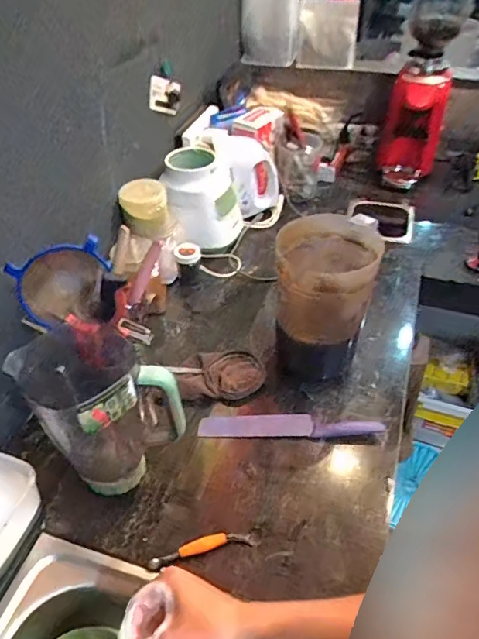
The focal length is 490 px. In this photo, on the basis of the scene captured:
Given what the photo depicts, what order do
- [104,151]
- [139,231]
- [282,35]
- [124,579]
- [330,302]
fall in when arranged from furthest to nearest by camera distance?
[282,35] → [139,231] → [104,151] → [330,302] → [124,579]

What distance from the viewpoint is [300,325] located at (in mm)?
772

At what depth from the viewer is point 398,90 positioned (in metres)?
1.312

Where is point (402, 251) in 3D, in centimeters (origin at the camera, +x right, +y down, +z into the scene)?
(35.8, -14.5, 110.6)

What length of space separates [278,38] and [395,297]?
0.772m

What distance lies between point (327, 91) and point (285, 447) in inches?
42.06

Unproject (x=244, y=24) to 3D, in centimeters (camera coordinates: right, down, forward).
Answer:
(1.3, -77.4, 138.9)

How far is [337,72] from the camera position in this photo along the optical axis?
56.98 inches

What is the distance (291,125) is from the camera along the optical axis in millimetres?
1320

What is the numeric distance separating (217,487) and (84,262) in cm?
39.5

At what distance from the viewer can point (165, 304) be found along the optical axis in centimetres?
100.5

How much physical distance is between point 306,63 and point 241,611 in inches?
56.27

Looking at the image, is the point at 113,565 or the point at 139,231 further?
the point at 139,231

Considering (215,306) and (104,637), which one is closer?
(104,637)

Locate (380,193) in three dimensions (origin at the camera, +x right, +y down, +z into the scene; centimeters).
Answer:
(38.7, -34.2, 140.4)

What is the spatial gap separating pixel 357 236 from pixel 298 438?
0.341 meters

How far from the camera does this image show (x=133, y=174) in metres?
0.990

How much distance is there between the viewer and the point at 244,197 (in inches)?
49.34

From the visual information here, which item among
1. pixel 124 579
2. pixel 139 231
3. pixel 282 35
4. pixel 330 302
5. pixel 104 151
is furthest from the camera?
pixel 282 35

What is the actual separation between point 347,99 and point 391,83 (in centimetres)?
11.6

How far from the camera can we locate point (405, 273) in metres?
1.083

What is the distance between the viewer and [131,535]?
25.64 inches

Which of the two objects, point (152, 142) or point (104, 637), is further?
point (152, 142)
